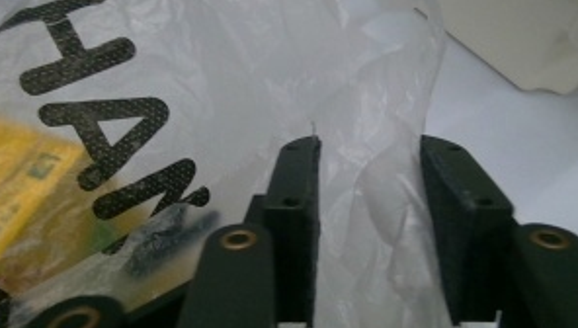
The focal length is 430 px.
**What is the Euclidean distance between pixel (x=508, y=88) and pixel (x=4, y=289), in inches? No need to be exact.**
~9in

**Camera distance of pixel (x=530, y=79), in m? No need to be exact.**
~0.22m

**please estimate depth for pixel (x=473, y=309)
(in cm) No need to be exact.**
~8cm

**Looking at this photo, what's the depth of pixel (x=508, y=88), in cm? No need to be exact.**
~23cm

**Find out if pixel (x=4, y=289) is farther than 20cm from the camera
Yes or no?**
no

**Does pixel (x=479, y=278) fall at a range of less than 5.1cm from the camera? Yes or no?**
no

